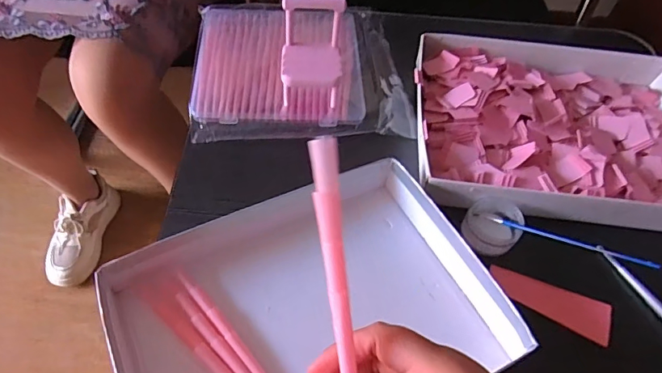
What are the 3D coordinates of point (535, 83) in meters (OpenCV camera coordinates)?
(0.235, -0.117, 0.557)

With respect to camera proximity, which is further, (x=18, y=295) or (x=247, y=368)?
(x=18, y=295)

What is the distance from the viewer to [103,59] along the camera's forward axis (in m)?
0.58

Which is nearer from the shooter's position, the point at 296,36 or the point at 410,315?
the point at 410,315

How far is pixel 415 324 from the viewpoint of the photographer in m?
0.40

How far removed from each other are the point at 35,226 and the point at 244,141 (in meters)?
0.81

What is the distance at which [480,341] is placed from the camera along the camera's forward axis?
389 mm

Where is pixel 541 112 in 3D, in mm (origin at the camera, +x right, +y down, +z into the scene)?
(235, -81, 536)

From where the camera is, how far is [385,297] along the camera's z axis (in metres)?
0.41

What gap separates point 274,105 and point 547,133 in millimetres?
308

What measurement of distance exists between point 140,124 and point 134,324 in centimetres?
35.1

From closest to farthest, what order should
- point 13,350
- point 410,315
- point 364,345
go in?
point 364,345 → point 410,315 → point 13,350

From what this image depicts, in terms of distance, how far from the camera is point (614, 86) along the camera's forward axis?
1.942 ft

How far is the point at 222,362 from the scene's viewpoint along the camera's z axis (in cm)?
34.5

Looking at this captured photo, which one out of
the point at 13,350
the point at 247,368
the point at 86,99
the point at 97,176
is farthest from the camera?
the point at 97,176

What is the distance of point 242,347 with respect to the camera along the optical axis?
13.94 inches

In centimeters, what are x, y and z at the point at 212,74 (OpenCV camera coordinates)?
(-14.6, -13.4, 55.6)

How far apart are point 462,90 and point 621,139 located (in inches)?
7.19

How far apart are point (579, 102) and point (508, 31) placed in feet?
0.85

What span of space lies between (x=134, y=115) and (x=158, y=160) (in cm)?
7.7

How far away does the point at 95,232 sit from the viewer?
96.3cm

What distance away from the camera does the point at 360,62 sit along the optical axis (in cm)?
58.3

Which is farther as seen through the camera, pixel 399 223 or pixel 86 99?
pixel 86 99
